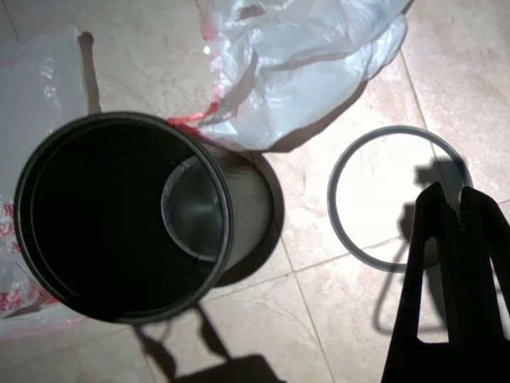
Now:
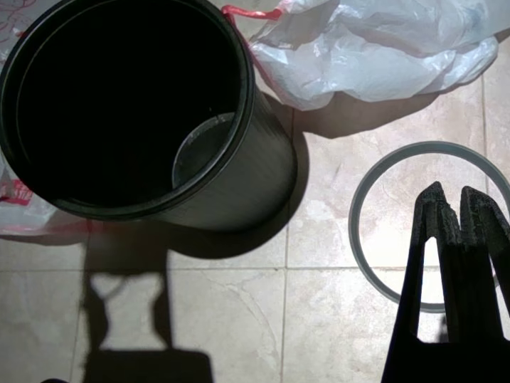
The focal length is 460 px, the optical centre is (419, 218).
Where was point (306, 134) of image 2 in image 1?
[265, 155]
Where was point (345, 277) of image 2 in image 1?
[343, 263]
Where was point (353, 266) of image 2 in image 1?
[346, 253]
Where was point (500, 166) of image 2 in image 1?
[440, 132]
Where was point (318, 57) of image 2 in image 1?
[257, 109]
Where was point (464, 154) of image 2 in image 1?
[406, 130]
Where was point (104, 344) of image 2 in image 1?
[177, 374]
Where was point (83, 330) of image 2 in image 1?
[156, 369]
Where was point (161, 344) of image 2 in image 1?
[221, 359]
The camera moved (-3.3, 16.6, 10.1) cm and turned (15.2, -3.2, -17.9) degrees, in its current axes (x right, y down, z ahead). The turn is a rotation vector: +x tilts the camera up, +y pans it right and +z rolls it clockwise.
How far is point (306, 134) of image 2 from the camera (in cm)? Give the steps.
Match in image 1: (265, 155)
Lens distortion: small
Without the rotation = (265, 155) rotated by (-15.2, 3.2, 17.9) degrees = (302, 237)
Disparity in y = 237 - 134 = 103 px
Pixels from centre = 237 - 218 = 19 px
Depth = (focal length · move down - pixels from centre · move ahead) / disparity = (460 · 16.6 - 19 · 10.1) / 103 = (7636 - 191.9) / 103 = 7444.1 / 103 = 72.3 cm
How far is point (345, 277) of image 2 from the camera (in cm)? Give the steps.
Match in image 1: (343, 263)
Lens distortion: small
Without the rotation = (343, 263) rotated by (-15.2, 3.2, 17.9) degrees = (335, 366)
Disparity in y = 366 - 277 = 89 px
Pixels from centre = 366 - 218 = 148 px
Depth = (focal length · move down - pixels from centre · move ahead) / disparity = (460 · 16.6 - 148 · 10.1) / 89 = (7636 - 1494.8) / 89 = 6141.2 / 89 = 69.0 cm
